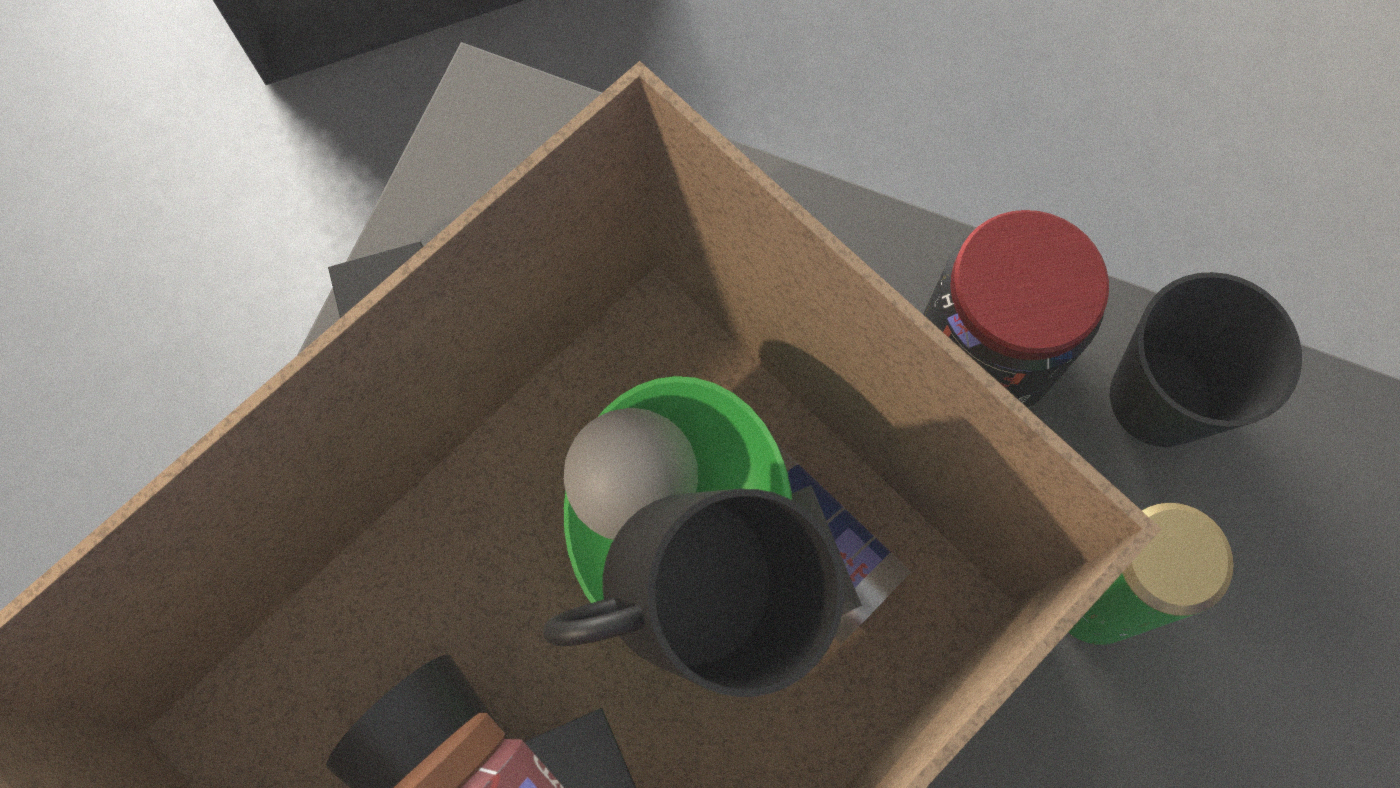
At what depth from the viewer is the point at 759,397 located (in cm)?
75.0

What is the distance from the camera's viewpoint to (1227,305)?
2.287 ft

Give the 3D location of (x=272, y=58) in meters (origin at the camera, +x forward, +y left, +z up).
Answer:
(1.855, 0.624, 0.490)

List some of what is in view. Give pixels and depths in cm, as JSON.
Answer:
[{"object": "cup", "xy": [1205, 361], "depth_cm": 74.3}, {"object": "mug", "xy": [718, 591], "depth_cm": 59.8}]

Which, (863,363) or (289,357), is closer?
(863,363)

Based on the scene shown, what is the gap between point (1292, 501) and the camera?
0.73 m

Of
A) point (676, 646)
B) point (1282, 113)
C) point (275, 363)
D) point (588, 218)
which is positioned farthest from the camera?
point (1282, 113)

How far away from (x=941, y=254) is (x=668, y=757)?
0.34 meters

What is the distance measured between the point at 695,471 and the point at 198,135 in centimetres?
145.3

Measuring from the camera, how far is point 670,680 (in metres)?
0.70

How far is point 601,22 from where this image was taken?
1889 mm

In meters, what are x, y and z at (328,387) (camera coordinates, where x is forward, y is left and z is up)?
(0.560, 0.164, 0.003)

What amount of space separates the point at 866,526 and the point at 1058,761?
6.43 inches

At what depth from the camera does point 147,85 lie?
6.100 ft

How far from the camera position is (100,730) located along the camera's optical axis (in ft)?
2.09

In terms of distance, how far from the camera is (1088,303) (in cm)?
65.0

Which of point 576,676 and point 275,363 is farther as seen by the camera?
point 275,363

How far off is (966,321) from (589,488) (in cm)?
21.1
